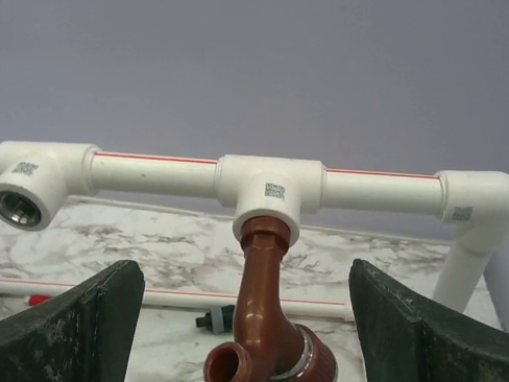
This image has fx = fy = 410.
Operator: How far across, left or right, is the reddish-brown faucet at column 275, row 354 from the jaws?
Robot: Maybe 1.3 centimetres to the right.
